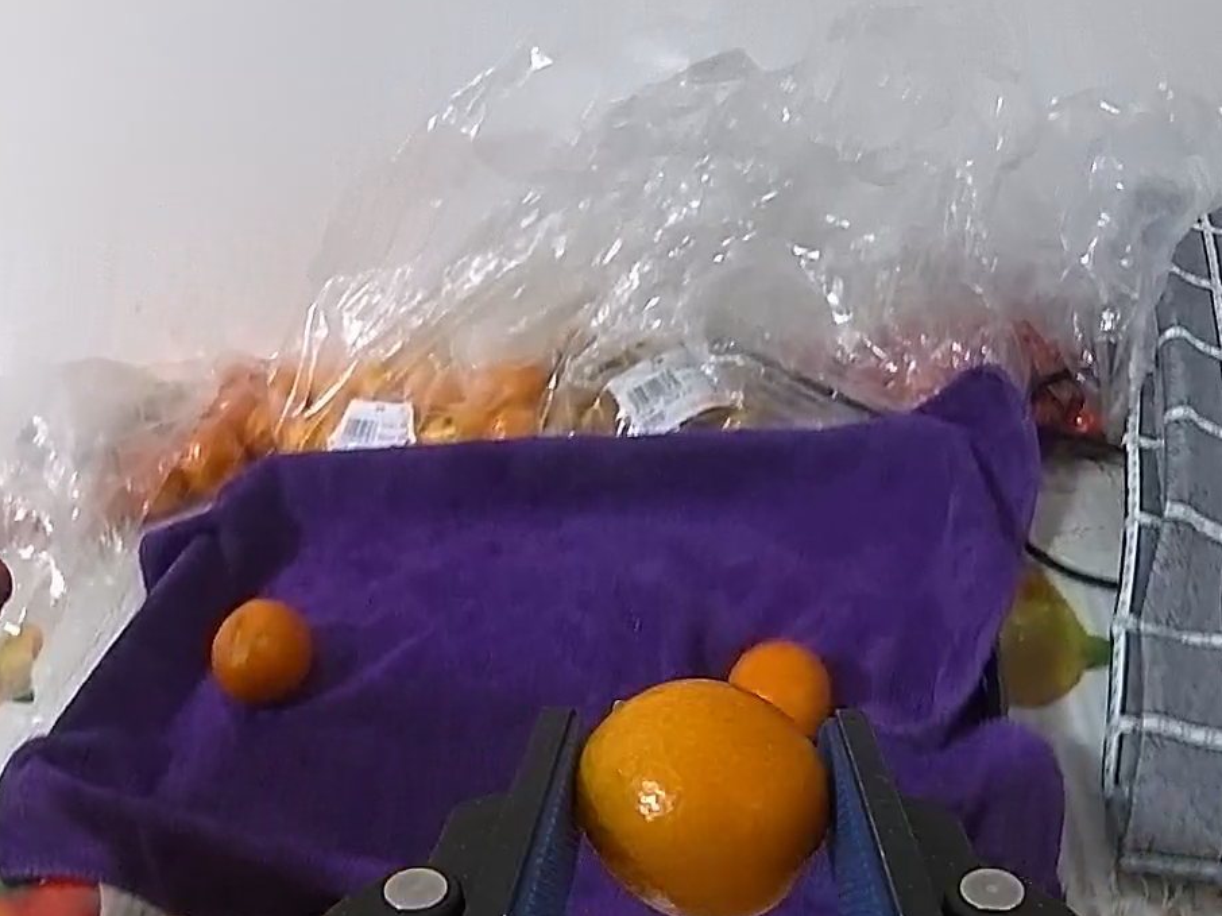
A gripper closing on the orange fruit near (697, 787) needs an opening of about 33 millimetres.
Between the orange fruit near (697, 787) and the purple towel, the one closer to the camera is the orange fruit.
Measured in 3D, the distance from the orange fruit near (697, 787) to the purple towel near (472, 586) is 251 millimetres.
